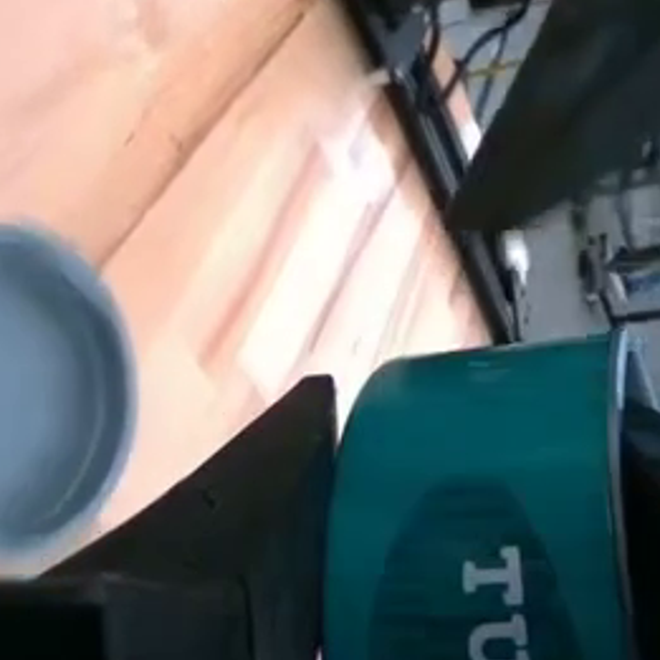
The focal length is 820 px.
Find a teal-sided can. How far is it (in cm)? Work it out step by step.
Location: (474, 539)
Endpoints: (326, 533), (622, 524)
Apparent size = √((622 − 326)² + (533 − 524)²) = 296 px
Actual size ≈ 3.0 cm
Depth = focal length × actual size ÷ apparent size = 820 × 3.0 ÷ 296 = 8.3 cm
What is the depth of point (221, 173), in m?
0.450
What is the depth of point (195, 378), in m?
0.404
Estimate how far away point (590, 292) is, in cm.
508.4
